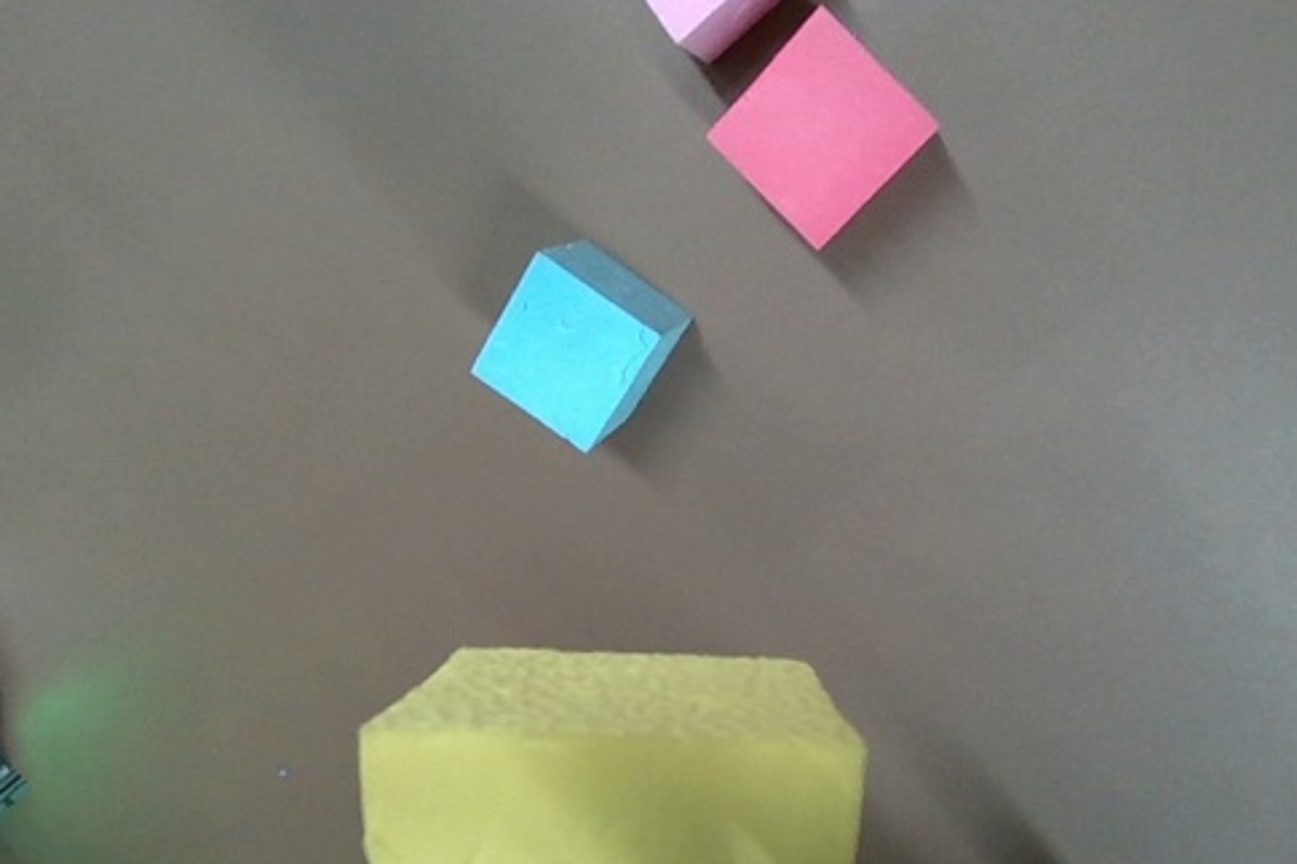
Drawing a vertical line through the light blue block seen at (x=586, y=333), how many of the pink block seen at (x=824, y=127) and the light blue block seen at (x=586, y=333) lie strictly to its right in the picture: one or none?
One.
A tight bounding box around the pink block seen at (x=824, y=127) must grow to also include the light blue block seen at (x=586, y=333). Which side edge has to be pushed outward, the left or right one?
Left.
A laser rangefinder at the camera fires one pulse that strikes both the yellow block seen at (x=611, y=841) and the light blue block seen at (x=586, y=333). Does the reflection off the yellow block seen at (x=611, y=841) come back earlier?
Yes.
If paint floods the photo upward from the bottom, does the pink block seen at (x=824, y=127) stay clear of it longer than the light blue block seen at (x=586, y=333)?
Yes.
If the arm drove the camera straight at either of the yellow block seen at (x=611, y=841) or the pink block seen at (x=824, y=127) at the same speed, which would leave more time to stop before impact?
The pink block.
